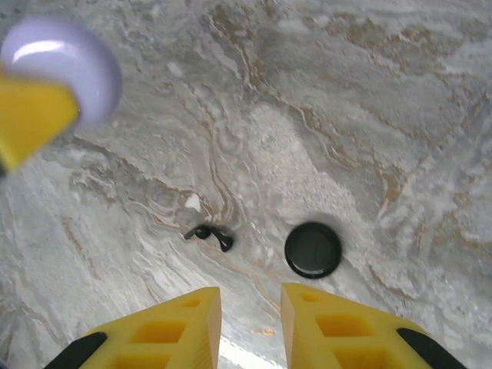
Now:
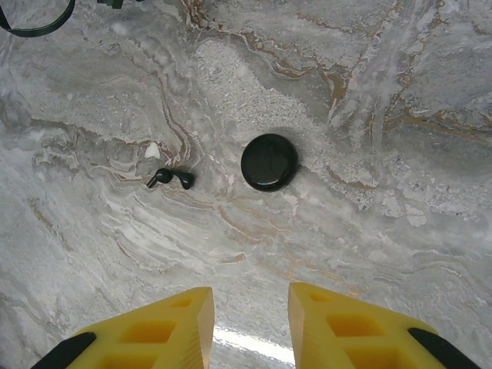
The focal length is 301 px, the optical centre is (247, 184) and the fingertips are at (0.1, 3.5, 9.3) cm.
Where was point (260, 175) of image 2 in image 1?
[303, 263]
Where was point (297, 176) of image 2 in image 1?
[338, 268]
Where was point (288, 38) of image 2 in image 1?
[347, 126]
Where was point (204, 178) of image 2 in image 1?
[242, 244]
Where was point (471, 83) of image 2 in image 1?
out of view
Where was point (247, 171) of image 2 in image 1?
[290, 255]
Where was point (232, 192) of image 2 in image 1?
[270, 266]
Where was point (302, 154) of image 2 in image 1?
[346, 246]
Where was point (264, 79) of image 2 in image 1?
[317, 160]
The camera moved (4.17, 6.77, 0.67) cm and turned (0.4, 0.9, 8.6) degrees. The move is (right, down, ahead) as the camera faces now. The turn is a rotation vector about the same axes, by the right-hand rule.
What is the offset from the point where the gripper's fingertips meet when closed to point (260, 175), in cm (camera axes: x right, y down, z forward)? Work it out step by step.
Same point in image 1: (303, 263)
Lens distortion: small
Corrected for the turn = (303, 263) rotated by (-0.4, -0.9, -8.6) degrees = (310, 256)
Parallax in y = 256 - 175 = 81 px
Pixels from centre = 256 - 184 = 72 px
Depth = (focal length · move down - pixels from centre · move ahead) / parallax = (301 · 6.77 - 72 · 0.67) / 81 = (2037.77 - 48.24) / 81 = 1989.53 / 81 = 24.6 cm
Right of the camera = (x - centre x) · depth / focal length = (260 - 247) · 24.6 / 301 = 1.1 cm
Down from the camera = (y - centre y) · depth / focal length = (175 - 184) · 24.6 / 301 = -0.7 cm
From the fingertips = (right, down, depth) - fingertips = (1.1, -0.7, 24.6) - (0.1, 3.5, 9.3) = (1.0, -4.2, 15.3) cm
Is that point where the fingertips would close? no
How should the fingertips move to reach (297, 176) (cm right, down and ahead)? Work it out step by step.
Same point in image 1: (338, 268)
Lens distortion: small
Corrected for the turn = (338, 268) rotated by (-0.4, -0.9, -8.6) degrees = (345, 256)
Parallax in y = 256 - 176 = 80 px
Pixels from centre = 256 - 184 = 72 px
Depth = (focal length · move down - pixels from centre · move ahead) / parallax = (301 · 6.77 - 72 · 0.67) / 80 = (2037.77 - 48.24) / 80 = 1989.53 / 80 = 24.9 cm
Right of the camera = (x - centre x) · depth / focal length = (297 - 247) · 24.9 / 301 = 4.1 cm
Down from the camera = (y - centre y) · depth / focal length = (176 - 184) · 24.9 / 301 = -0.7 cm
From the fingertips = (right, down, depth) - fingertips = (4.1, -0.7, 24.9) - (0.1, 3.5, 9.3) = (4.0, -4.2, 15.6) cm
Is that point where the fingertips would close? no
